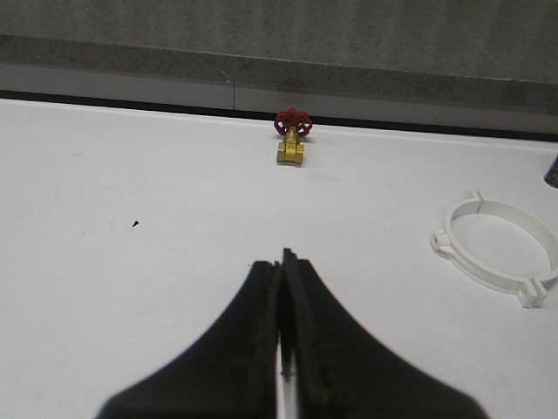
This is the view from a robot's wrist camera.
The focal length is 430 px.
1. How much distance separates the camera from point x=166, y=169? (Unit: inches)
20.8 in
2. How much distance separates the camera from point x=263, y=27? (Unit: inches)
22.1 in
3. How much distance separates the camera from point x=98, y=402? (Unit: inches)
12.5 in
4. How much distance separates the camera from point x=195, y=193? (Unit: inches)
19.7 in
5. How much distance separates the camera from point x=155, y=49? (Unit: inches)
22.3 in
